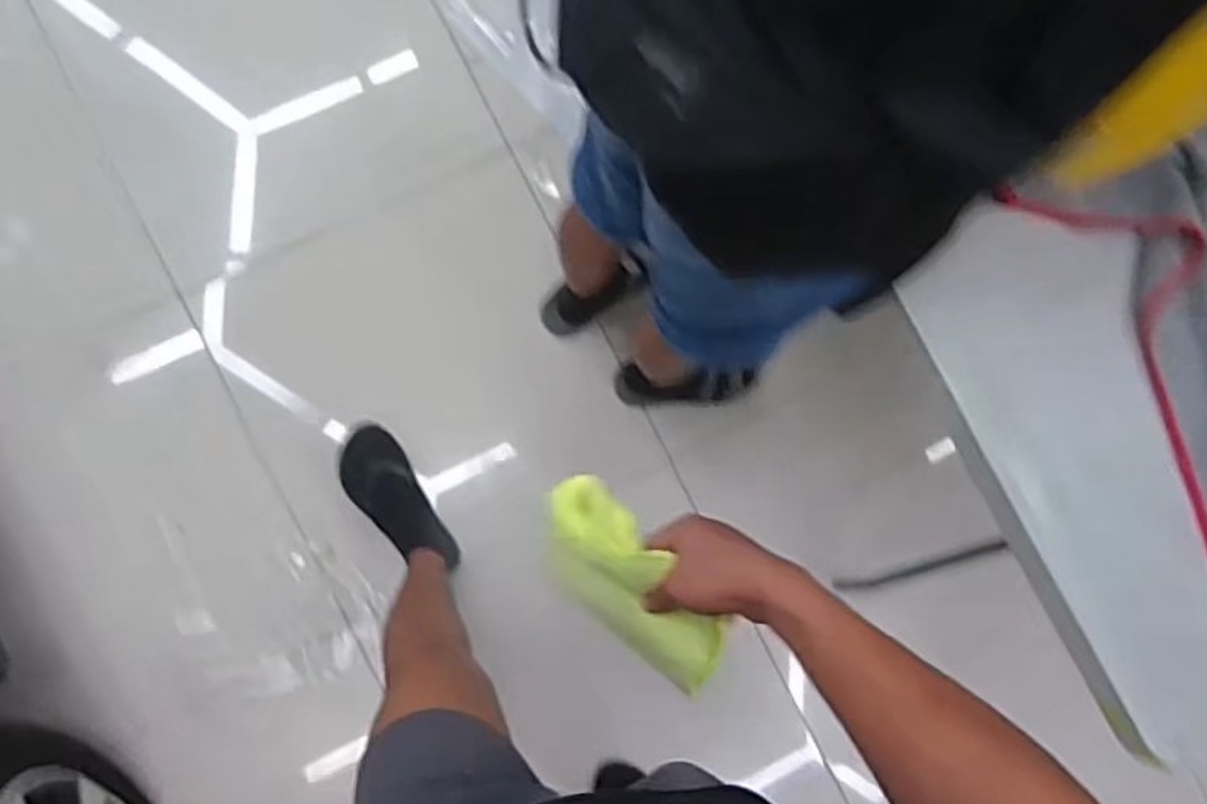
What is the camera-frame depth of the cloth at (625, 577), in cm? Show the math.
Edge pixels: (547, 495), (716, 669)
Real size parallel to the image plane ~ 19.3 cm
Size in pixels = sqrt((716 - 547)**2 + (669 - 495)**2) = 243 px
Focal length ~ 870 px
Distance = focal length * real size / size in pixels = 870 * 19.3 / 243 = 69.1 cm
